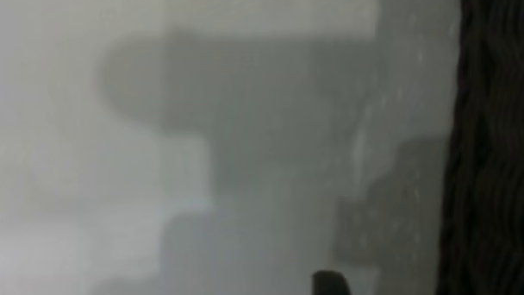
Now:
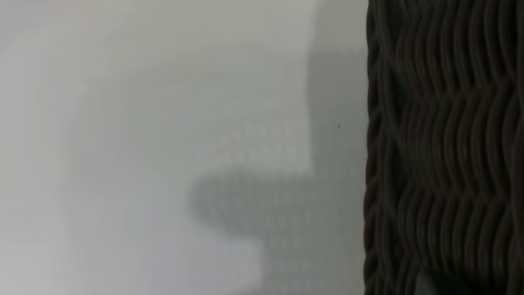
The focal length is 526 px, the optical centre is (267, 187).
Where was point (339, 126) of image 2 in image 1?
out of view
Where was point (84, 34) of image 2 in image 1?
out of view
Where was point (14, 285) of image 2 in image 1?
out of view
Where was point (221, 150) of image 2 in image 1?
out of view
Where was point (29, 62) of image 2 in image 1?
out of view
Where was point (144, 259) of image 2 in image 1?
out of view
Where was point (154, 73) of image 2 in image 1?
out of view
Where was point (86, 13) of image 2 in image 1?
out of view
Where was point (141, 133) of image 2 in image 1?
out of view
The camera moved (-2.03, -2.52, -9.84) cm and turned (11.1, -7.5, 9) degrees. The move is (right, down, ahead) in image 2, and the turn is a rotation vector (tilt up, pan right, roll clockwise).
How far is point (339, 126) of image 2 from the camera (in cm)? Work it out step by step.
In image 1: out of view, so can't triangulate
Depth by eye ≈ 28.8 cm
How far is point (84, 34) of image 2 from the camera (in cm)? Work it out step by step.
In image 1: out of view, so can't triangulate
Depth by eye ≈ 30.0 cm
